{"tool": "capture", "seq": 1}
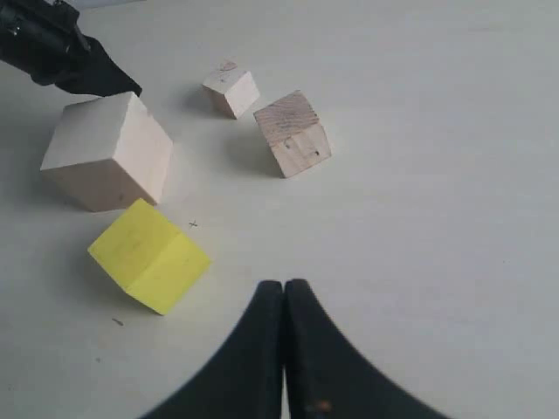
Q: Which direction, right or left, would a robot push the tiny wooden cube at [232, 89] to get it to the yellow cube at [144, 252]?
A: Left
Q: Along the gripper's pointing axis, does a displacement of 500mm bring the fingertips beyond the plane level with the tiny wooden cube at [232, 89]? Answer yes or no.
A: Yes
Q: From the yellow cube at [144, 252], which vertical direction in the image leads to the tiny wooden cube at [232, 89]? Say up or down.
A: Up
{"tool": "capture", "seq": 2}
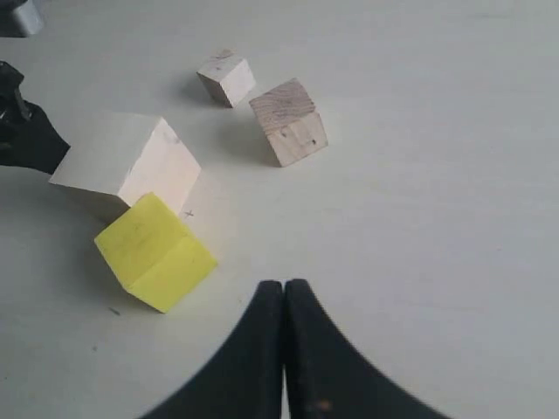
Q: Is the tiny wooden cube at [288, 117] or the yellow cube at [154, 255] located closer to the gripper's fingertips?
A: The yellow cube
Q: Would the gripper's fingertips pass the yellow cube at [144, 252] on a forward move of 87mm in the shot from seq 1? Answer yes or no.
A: No
